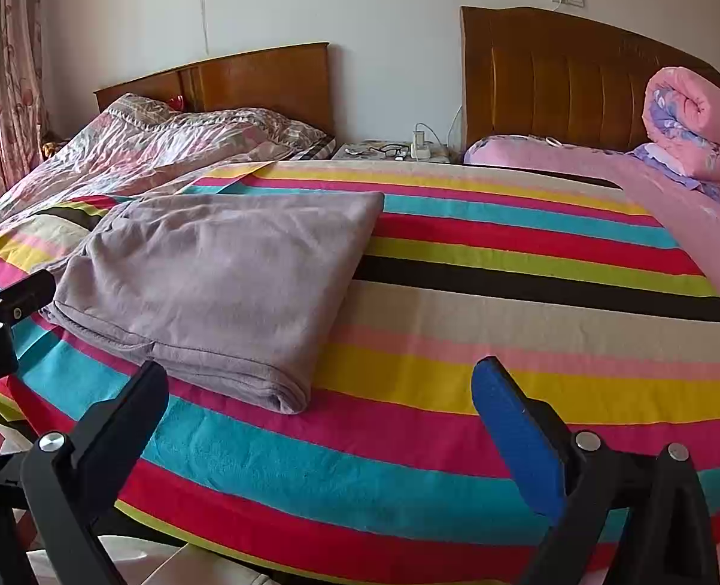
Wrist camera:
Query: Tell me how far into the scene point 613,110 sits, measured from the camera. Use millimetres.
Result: 1199 millimetres
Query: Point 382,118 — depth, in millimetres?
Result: 1599 millimetres
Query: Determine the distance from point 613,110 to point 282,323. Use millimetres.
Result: 1719 millimetres
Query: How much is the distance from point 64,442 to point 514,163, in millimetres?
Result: 1180 millimetres
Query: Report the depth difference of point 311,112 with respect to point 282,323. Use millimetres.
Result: 1345 millimetres
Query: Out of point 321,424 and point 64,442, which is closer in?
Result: point 64,442
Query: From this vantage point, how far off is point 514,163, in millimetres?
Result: 1017 millimetres
